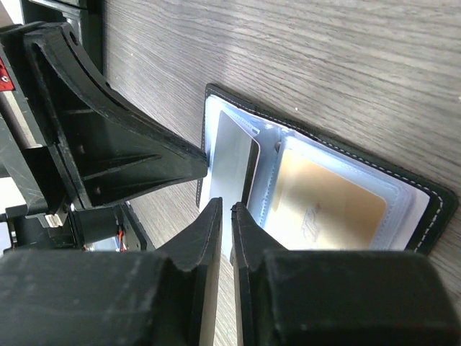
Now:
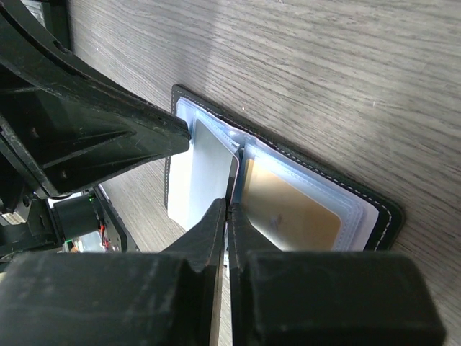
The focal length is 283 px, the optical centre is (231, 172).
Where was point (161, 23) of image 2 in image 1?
[207, 26]
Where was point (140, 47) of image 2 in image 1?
[180, 50]
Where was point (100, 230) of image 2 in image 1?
[119, 235]
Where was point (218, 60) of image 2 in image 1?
[270, 60]
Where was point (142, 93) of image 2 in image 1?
[179, 96]
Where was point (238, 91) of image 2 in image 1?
[291, 91]
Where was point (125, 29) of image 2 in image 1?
[165, 33]
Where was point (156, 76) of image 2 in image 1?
[196, 78]
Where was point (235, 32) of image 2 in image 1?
[293, 31]
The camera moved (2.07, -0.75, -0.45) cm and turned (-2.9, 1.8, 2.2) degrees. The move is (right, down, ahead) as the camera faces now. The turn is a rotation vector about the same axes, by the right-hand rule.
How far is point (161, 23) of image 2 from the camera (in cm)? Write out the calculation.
Match in image 1: (207, 26)
Lens distortion: small
Without the rotation = (207, 26) rotated by (2.9, -1.8, -2.2) degrees = (191, 8)
Parallax in x = 191 − 161 = 30 px
Pixels from centre = 191 − 231 = -40 px
Depth = (focal length × move right − pixels from centre × move ahead) ÷ parallax = (283 × 2.07 − (-40) × (-0.45)) ÷ 30 = (585.81 − 18) ÷ 30 = 567.81 ÷ 30 = 18.9 cm
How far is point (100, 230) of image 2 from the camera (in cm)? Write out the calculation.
Match in image 1: (119, 235)
Lens distortion: small
Without the rotation = (119, 235) rotated by (2.9, -1.8, -2.2) degrees = (112, 225)
Parallax in x = 112 − 100 = 12 px
Pixels from centre = 112 − 231 = -119 px
Depth = (focal length × move right − pixels from centre × move ahead) ÷ parallax = (283 × 2.07 − (-119) × (-0.45)) ÷ 12 = (585.81 − 53.55) ÷ 12 = 532.26 ÷ 12 = 44.4 cm
